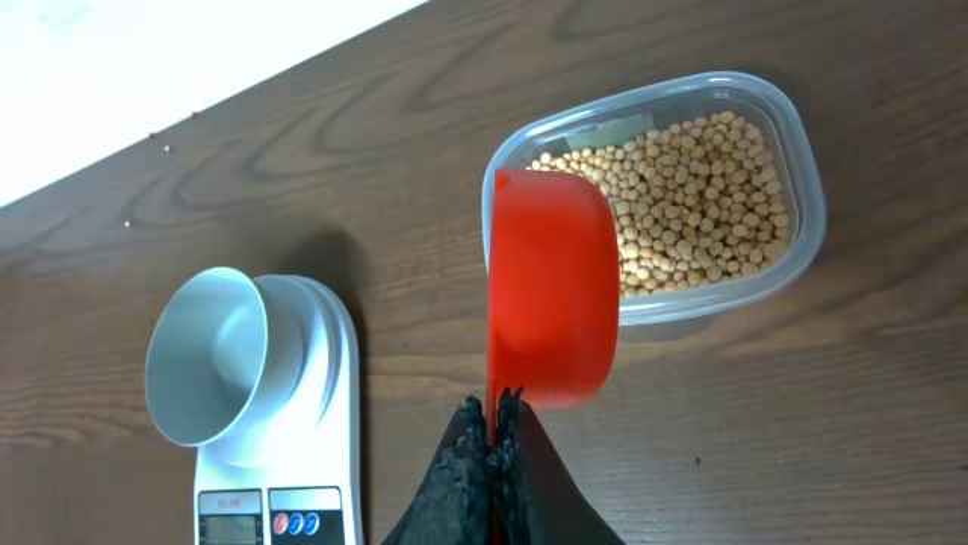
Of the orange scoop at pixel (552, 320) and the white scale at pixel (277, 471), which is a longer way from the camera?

The white scale

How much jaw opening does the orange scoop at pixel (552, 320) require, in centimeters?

2.8 cm

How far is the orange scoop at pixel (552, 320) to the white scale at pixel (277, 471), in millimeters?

328 mm

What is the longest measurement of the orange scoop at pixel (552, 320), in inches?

2.1 in

